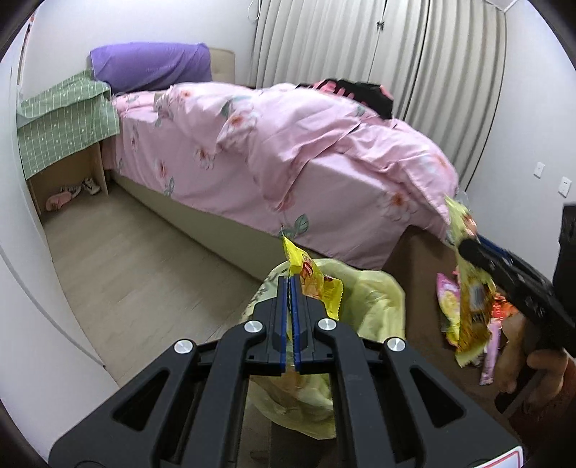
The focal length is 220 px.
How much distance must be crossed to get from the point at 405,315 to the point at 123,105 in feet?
4.945

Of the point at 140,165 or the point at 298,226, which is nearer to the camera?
the point at 298,226

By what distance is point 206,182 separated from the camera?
0.731 metres

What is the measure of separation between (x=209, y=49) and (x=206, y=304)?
2.217 metres

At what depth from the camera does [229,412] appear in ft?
0.130

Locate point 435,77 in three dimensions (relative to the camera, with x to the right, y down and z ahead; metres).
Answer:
(1.399, -1.423, 1.332)

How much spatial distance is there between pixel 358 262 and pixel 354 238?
7.6 centimetres

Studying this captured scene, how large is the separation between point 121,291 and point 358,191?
3.064 feet

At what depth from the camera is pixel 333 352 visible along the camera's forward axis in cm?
6.6

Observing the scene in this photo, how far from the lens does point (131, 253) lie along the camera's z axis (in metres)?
0.855

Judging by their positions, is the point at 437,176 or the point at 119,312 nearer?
the point at 437,176

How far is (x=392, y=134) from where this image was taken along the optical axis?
49.3cm

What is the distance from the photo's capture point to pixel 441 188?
1.286 feet

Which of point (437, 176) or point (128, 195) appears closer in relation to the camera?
point (437, 176)

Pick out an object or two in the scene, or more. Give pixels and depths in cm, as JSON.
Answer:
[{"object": "pink floral duvet", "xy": [288, 151], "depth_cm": 50.4}, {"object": "pale yellow-green trash bag", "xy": [371, 299], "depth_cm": 30.1}, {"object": "yellow snack wrapper", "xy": [319, 290], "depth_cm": 14.8}, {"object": "brown rug", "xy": [421, 259], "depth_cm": 37.8}]

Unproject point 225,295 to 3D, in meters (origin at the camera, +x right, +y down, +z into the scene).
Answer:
(-0.234, 0.256, 0.818)

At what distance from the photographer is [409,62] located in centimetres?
137.3

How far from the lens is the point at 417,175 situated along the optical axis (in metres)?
0.421
